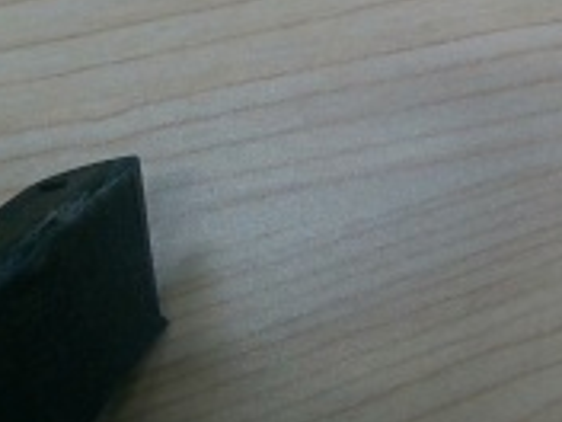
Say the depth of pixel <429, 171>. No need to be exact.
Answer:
roughly 105mm
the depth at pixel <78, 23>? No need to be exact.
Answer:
roughly 125mm
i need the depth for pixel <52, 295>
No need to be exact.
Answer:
roughly 72mm
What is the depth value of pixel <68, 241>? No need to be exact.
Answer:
roughly 74mm
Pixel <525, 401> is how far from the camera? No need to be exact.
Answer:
roughly 91mm
